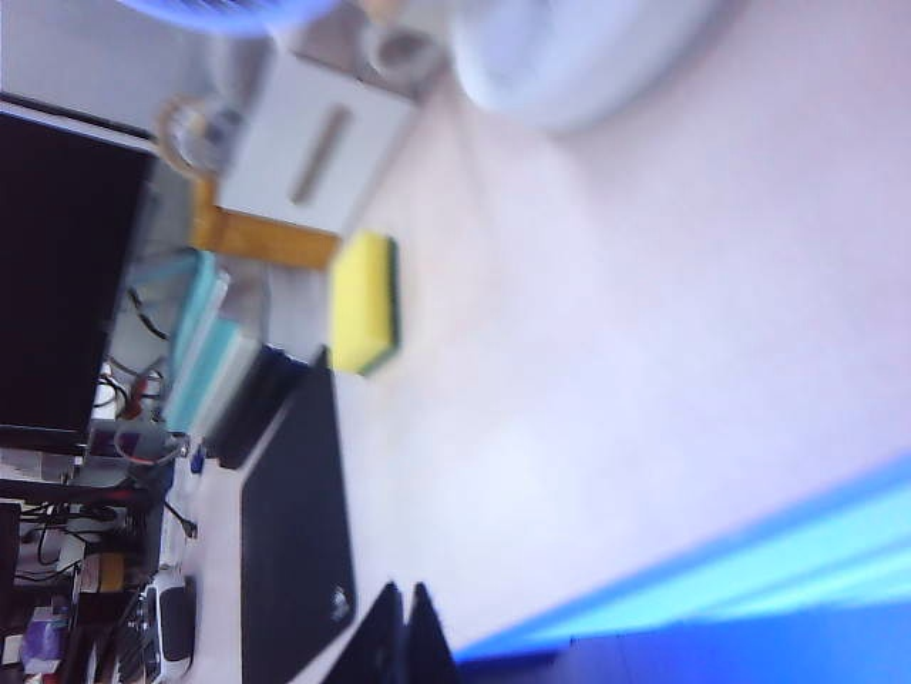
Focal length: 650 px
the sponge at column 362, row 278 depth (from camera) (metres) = 0.521
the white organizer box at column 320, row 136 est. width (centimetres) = 11.9
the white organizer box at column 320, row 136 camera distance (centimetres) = 55.4
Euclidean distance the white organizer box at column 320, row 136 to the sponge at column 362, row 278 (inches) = 5.3
